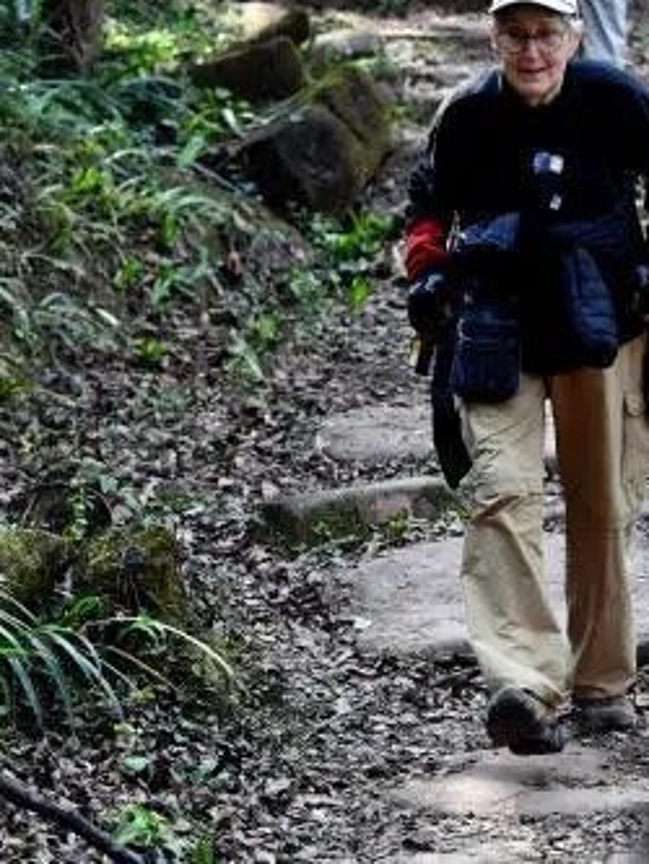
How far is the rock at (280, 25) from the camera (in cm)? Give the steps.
Opposite edges: (242, 21), (310, 25)
True span ~ 36.6 cm
Apparent span = sqrt((310 - 242)**2 + (25 - 21)**2) = 68 px
Focal length ~ 2340 px
Distance from the camera = focal length * true span / apparent span = 2340 * 36.6 / 68 = 1259.5 cm
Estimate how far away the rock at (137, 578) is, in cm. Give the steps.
Opposite edges: (73, 572), (183, 573)
True span ~ 28.6 cm
Apparent span = sqrt((183 - 73)**2 + (573 - 572)**2) = 110 px
Distance from the camera = focal length * true span / apparent span = 2340 * 28.6 / 110 = 608.4 cm
